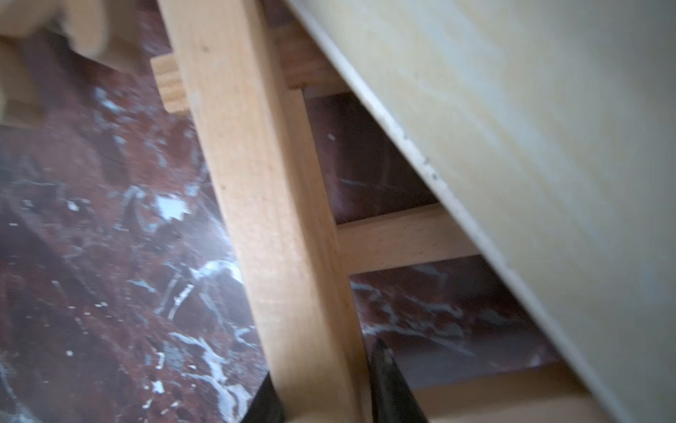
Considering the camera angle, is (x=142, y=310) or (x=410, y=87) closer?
(x=410, y=87)

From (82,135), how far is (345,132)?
15.0cm

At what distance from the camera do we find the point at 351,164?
0.351 feet

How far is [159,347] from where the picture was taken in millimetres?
152

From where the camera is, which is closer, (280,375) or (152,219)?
(280,375)

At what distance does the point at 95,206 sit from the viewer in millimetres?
139

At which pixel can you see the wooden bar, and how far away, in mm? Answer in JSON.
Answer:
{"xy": [264, 183], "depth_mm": 55}

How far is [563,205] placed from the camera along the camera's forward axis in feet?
0.176

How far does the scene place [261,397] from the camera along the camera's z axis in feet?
0.213

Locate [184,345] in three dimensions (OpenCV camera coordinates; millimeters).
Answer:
(-97, 79, 147)

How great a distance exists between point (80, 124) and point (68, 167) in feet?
0.090

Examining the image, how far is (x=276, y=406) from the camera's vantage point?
0.063m

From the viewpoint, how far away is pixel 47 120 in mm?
134

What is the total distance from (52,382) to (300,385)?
0.263 meters

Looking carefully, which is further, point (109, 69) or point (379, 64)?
point (109, 69)

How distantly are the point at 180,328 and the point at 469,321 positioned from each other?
0.533 ft

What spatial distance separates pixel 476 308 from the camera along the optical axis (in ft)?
0.355

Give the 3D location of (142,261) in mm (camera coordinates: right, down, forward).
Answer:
(-118, 28, 140)
